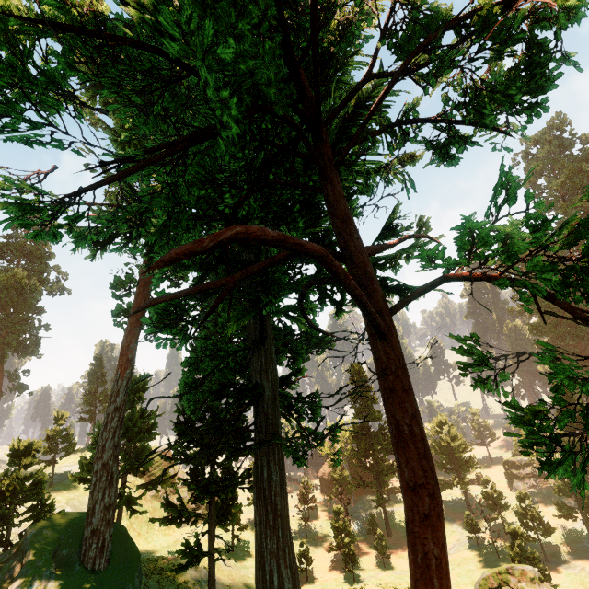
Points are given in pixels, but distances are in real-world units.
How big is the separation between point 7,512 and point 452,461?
53336 mm

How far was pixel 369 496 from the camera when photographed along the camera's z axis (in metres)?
56.4

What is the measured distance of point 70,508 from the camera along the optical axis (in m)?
33.8

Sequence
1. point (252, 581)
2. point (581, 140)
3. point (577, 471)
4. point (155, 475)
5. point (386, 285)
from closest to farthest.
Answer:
1. point (577, 471)
2. point (386, 285)
3. point (252, 581)
4. point (155, 475)
5. point (581, 140)

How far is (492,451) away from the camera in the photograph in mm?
77125

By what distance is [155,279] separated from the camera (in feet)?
18.6

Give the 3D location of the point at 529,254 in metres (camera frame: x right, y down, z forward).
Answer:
(2.91, -0.49, 3.64)

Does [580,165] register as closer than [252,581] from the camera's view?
No

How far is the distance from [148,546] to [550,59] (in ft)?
162

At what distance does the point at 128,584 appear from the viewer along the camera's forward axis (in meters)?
17.4

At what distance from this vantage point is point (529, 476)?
47.2 metres

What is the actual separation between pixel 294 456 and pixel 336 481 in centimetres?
3996

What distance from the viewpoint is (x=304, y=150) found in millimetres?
7758

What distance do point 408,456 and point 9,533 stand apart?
28.0 metres

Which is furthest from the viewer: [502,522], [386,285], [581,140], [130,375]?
[581,140]

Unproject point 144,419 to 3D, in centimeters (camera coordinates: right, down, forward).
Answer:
(-1535, 1280, 3022)

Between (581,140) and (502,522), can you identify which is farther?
(581,140)

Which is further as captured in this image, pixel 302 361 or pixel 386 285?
pixel 302 361

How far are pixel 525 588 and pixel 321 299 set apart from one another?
21.4 meters

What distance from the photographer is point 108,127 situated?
61.6 ft

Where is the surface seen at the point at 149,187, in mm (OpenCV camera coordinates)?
(-1827, -1352, 3713)

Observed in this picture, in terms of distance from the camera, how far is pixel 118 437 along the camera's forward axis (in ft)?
68.2

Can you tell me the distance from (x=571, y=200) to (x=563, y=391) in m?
54.7
